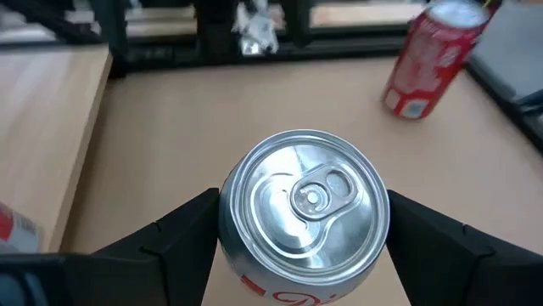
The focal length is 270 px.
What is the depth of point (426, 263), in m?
0.08
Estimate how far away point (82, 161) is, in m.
0.25
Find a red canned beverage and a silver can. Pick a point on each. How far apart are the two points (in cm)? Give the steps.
Red canned beverage: at (447, 28), depth ≈ 25.8 cm
Silver can: at (304, 218), depth ≈ 8.7 cm
Difference in the image plane ≈ 21.0 cm
Depth difference = 25.8 − 8.7 = 17.1 cm
Total distance = √(difference in the image plane² + depth difference²) = √(21.0² + 17.1²) = 27.1 cm
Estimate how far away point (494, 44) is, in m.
0.43
